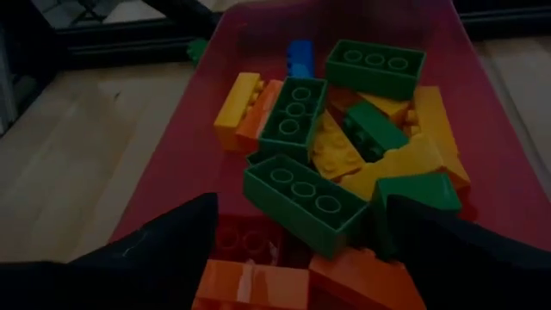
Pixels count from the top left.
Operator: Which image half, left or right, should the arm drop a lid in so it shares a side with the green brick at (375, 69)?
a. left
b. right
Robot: b
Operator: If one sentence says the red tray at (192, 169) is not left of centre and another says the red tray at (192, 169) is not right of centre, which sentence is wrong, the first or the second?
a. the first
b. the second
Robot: a
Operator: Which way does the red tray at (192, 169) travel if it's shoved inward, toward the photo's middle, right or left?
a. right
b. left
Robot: a
